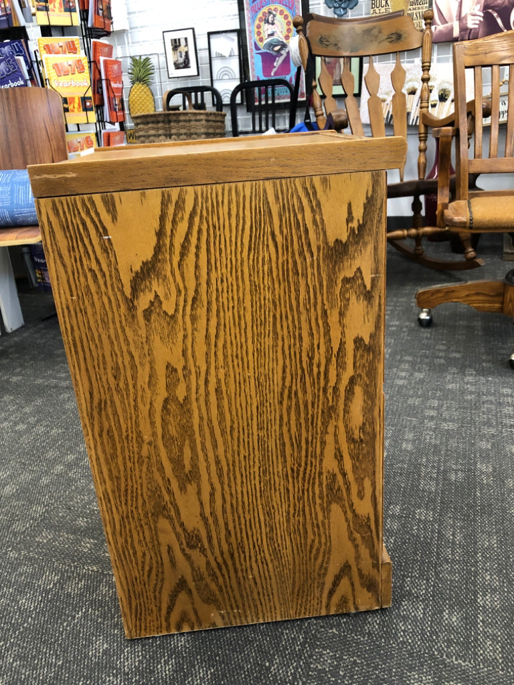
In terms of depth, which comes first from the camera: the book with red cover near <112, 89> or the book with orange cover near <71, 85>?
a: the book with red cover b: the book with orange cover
b: the book with orange cover
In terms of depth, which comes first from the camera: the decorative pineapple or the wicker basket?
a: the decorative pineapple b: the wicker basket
b: the wicker basket
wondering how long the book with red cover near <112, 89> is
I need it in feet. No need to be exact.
1 ft.
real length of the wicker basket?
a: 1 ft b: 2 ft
a: 1 ft
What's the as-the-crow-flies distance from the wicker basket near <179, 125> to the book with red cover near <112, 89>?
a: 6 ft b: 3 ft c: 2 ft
c: 2 ft
